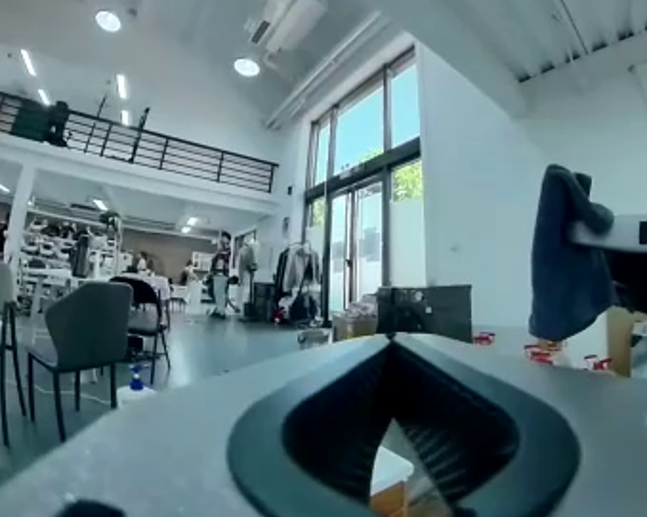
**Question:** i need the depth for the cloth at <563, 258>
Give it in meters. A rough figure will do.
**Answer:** 0.19 meters

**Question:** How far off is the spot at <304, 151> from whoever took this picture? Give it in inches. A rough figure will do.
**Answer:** 240 inches

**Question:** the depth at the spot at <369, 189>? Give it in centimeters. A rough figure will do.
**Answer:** 439 centimeters

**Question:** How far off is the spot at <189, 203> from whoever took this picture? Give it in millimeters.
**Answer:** 6315 millimeters

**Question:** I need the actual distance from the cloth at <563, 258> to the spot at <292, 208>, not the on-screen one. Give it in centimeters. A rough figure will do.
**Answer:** 597 centimeters

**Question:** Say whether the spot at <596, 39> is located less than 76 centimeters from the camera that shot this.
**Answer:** nope

